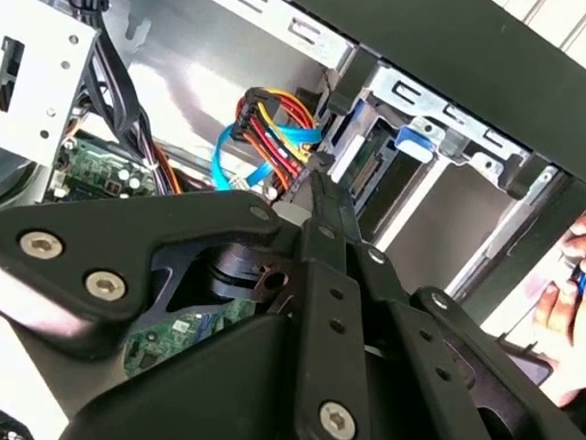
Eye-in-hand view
pixel <470, 81> depth value (cm) ... 18
nearer of pixel <274, 192> and pixel <424, 399> ... pixel <424, 399>
pixel <559, 158> depth (from camera) (cm) ... 19
distance pixel <274, 192> to pixel <327, 408> (cm) ... 24
pixel <78, 77> compared to pixel <480, 170>, nearer ... pixel <78, 77>
point-to-point distance pixel <424, 399>–pixel <470, 81> (cm) ... 14
distance from pixel <559, 158> to pixel <78, 77> (cm) ... 20
